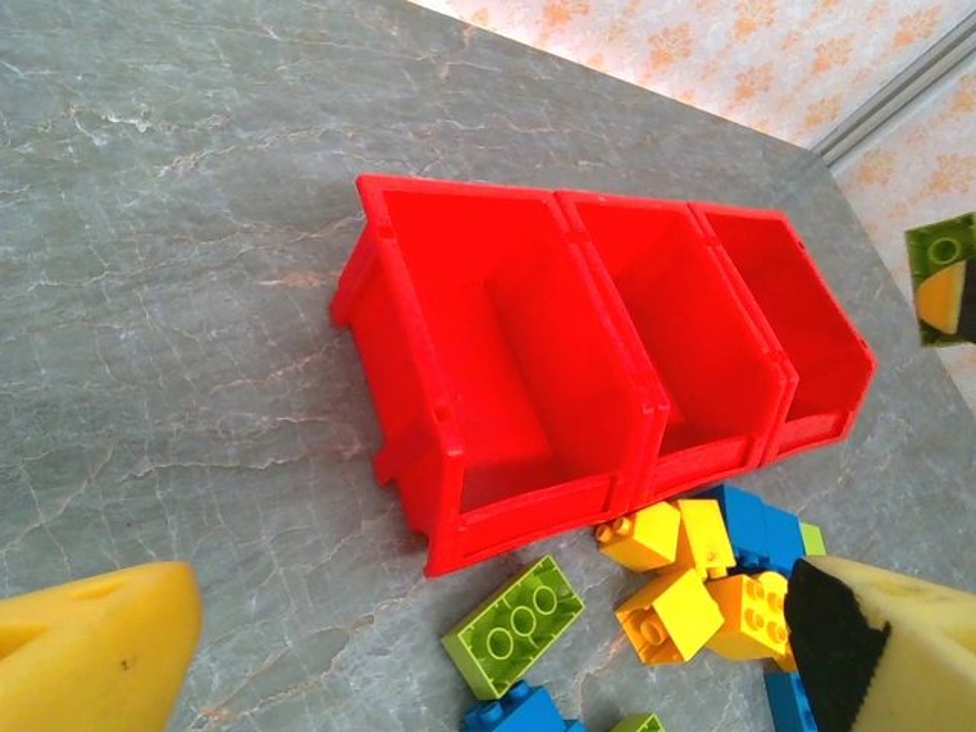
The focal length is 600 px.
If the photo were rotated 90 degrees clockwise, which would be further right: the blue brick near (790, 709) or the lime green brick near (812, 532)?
the lime green brick
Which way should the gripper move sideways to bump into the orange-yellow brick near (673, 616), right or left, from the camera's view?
right
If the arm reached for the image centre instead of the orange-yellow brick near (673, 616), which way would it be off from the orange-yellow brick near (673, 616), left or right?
left
